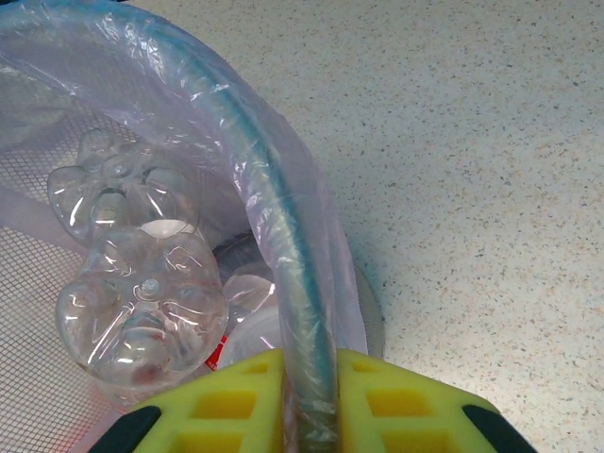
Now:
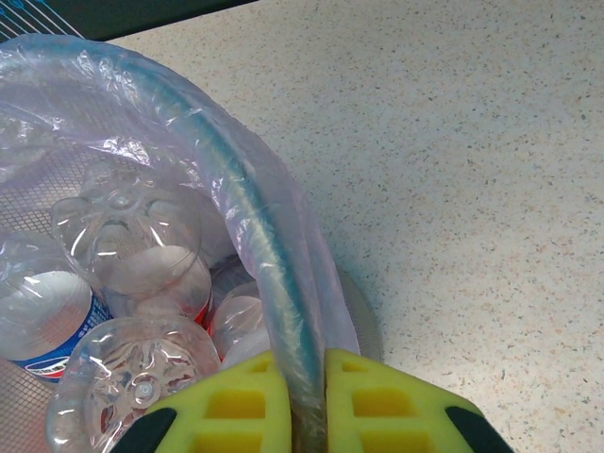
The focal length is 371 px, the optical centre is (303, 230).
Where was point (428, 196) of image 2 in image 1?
[562, 197]
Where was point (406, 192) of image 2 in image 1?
[534, 190]
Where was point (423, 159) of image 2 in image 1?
[559, 153]
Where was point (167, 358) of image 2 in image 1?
hidden
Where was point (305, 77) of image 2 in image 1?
[421, 46]
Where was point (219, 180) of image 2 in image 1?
moved
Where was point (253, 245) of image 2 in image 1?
moved
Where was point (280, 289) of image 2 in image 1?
moved
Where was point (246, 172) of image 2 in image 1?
moved
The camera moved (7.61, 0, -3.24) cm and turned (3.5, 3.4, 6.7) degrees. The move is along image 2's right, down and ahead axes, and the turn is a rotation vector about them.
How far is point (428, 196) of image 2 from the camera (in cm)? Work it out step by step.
In image 1: (562, 197)
Lens distortion: small
With the camera's turn undone = (562, 197) rotated by (-3.5, -3.4, -6.7) degrees = (525, 193)
Parallax in x = 525 − 428 = 97 px
Pixels from centre = 525 − 303 = 222 px
Depth = (focal length × move right − pixels from centre × move ahead) ÷ parallax = (371 × 7.61 − 222 × (-3.24)) ÷ 97 = (2823.31 − (-719.28)) ÷ 97 = 3542.59 ÷ 97 = 36.5 cm
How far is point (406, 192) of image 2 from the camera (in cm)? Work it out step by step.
In image 1: (534, 190)
Lens distortion: small
With the camera's turn undone = (534, 190) rotated by (-3.5, -3.4, -6.7) degrees = (499, 189)
Parallax in x = 499 − 406 = 93 px
Pixels from centre = 499 − 303 = 196 px
Depth = (focal length × move right − pixels from centre × move ahead) ÷ parallax = (371 × 7.61 − 196 × (-3.24)) ÷ 93 = (2823.31 − (-635.04)) ÷ 93 = 3458.35 ÷ 93 = 37.2 cm
